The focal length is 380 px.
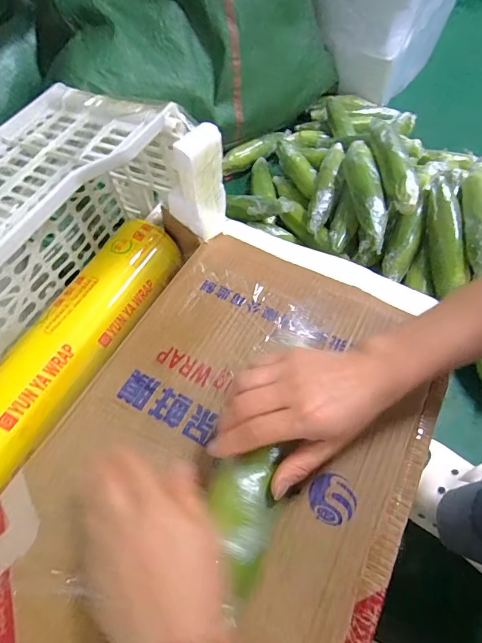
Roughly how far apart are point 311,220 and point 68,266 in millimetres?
455

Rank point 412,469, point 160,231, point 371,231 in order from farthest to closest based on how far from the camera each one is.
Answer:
point 371,231 > point 160,231 > point 412,469

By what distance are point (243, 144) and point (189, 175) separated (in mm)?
635

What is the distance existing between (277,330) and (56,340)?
0.248 metres

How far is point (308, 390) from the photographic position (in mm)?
283

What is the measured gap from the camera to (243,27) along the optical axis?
850mm

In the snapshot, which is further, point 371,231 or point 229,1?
point 229,1

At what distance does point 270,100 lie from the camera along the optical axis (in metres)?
0.981

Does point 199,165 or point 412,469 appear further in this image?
point 199,165

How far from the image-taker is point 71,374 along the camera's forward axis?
43.3 cm

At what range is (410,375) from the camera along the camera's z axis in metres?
0.304

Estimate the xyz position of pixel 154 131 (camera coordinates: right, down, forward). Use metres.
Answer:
(-0.087, -0.191, 0.386)

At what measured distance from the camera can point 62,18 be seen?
789 millimetres

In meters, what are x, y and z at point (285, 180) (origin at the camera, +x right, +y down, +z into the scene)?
(0.105, -0.334, 0.910)

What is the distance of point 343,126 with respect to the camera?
3.205 feet

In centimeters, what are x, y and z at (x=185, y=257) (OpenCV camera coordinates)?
(-7.8, -9.0, 53.3)

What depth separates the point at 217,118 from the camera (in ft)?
2.948

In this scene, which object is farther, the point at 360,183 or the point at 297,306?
the point at 360,183

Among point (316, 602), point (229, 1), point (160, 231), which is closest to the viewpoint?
point (316, 602)

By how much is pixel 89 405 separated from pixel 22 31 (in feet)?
3.026

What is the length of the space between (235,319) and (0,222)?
24.0 centimetres

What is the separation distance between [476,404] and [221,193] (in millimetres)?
548

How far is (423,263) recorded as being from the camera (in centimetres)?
69.8
